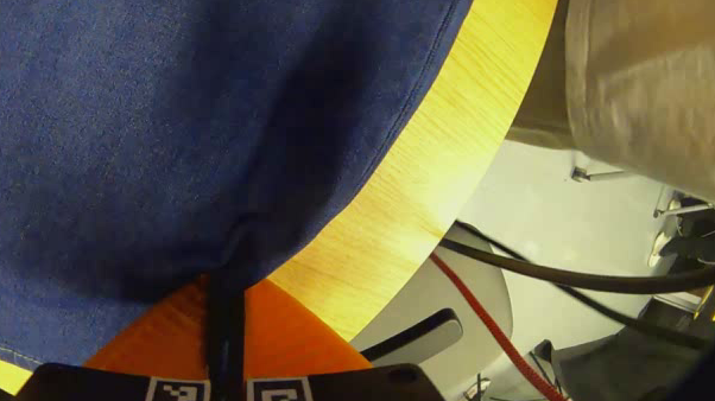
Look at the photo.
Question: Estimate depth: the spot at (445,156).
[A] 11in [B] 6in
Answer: [B] 6in

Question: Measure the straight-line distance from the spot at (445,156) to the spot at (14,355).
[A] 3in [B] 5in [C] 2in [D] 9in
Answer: [D] 9in

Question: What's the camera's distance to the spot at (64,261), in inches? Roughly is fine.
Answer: 4in

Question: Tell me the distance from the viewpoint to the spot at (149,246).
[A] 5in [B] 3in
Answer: [A] 5in

